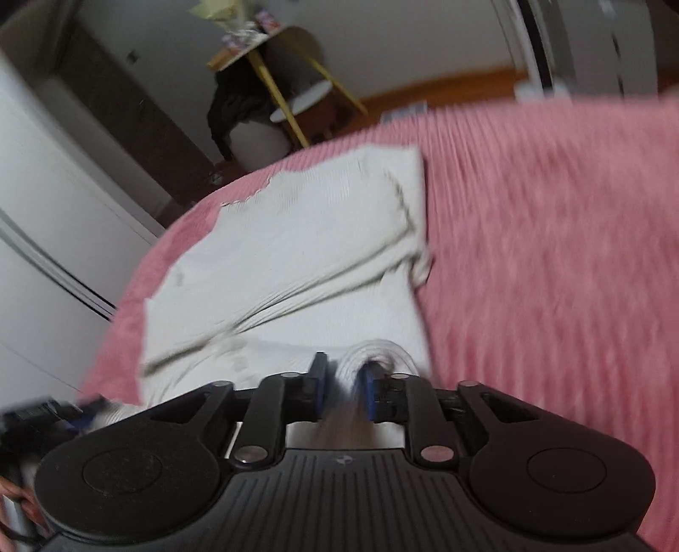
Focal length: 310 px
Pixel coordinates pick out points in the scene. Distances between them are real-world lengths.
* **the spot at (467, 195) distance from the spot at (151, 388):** 430mm
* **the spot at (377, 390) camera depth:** 98mm
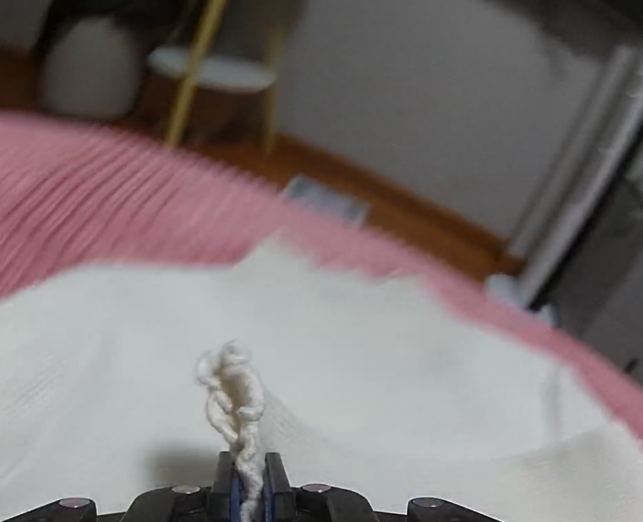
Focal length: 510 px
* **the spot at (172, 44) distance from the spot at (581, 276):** 1500mm
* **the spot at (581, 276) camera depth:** 1496mm
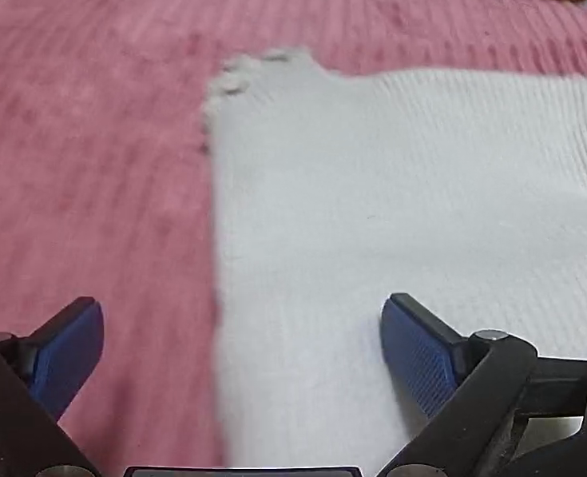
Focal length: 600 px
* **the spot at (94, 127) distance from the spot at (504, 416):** 255mm
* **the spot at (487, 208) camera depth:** 194mm
